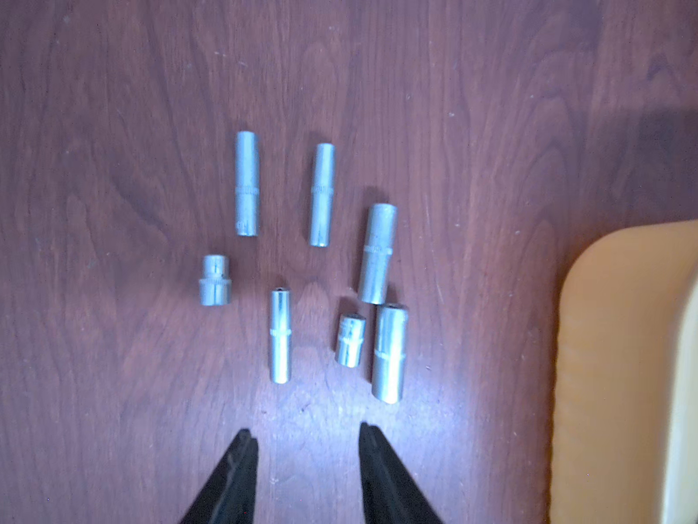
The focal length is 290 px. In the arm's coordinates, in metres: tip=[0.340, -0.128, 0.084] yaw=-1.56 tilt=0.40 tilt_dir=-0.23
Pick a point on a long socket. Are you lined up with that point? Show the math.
Long socket: pixel (281, 313)
Spot straight below the gripper: (300, 348)
Gap right in the image: about -0.011 m
Gap up in the image: about 0.022 m
Image right, in the arm's axes = (cos(yaw), sin(yaw)) = (cos(-1.56), sin(-1.56)) = (0.011, -1.000)
Image up, in the arm's axes = (-sin(yaw), cos(yaw)) = (1.000, 0.011)
Move = gap right * image right + gap up * image up = -0.011 * (0.011, -1.000) + 0.022 * (1.000, 0.011) = (0.022, 0.011) m
New position = tip + move = (0.340, -0.128) + (0.022, 0.011) = (0.362, -0.117) m
Distance to move = sqrt(0.022^2 + 0.011^2) = 0.025 m
Lined up (within 0.02 m)? 0.025 >= 0.02, so no
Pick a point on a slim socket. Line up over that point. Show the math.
Slim socket: pixel (324, 155)
Spot straight below the gripper: (300, 348)
Gap right in the image: about 0.012 m
Gap up in the image: about 0.097 m
Image right, in the arm's axes = (cos(yaw), sin(yaw)) = (cos(-1.56), sin(-1.56)) = (0.011, -1.000)
Image up, in the arm's axes = (-sin(yaw), cos(yaw)) = (1.000, 0.011)
Move = gap right * image right + gap up * image up = 0.012 * (0.011, -1.000) + 0.097 * (1.000, 0.011) = (0.097, -0.011) m
New position = tip + move = (0.340, -0.128) + (0.097, -0.011) = (0.437, -0.139) m
Distance to move = sqrt(0.097^2 + (-0.011)^2) = 0.098 m
Lined up before the move (within 0.02 m)? 0.098 >= 0.02, so no
